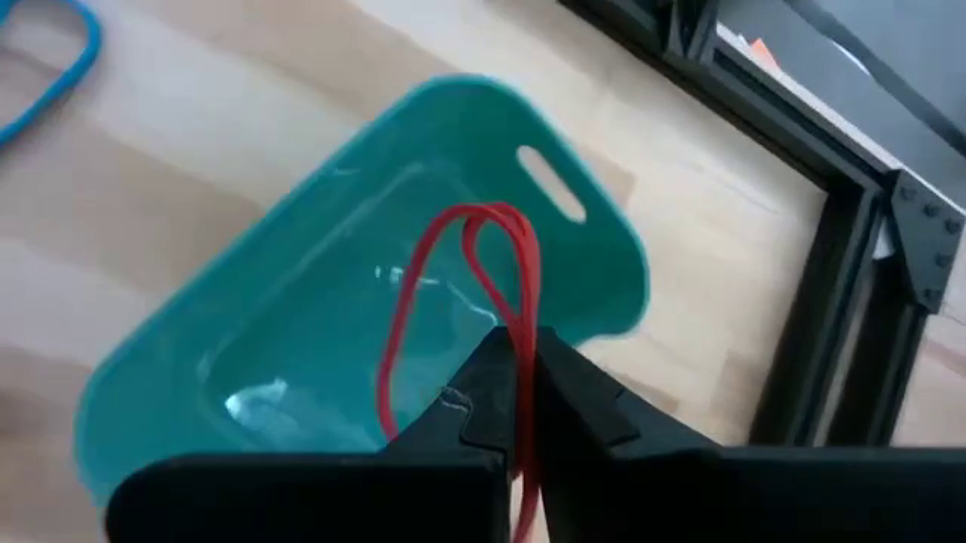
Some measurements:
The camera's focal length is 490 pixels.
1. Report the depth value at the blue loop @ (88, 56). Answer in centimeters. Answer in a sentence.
That's 16.5 cm.
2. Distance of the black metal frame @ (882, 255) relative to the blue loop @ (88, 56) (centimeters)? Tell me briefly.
Roughly 37.0 cm in a straight line.
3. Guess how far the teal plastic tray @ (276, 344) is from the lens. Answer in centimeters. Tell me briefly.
Roughly 18.3 cm.
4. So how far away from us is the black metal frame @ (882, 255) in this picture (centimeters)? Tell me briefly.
Depth: 26.4 cm.
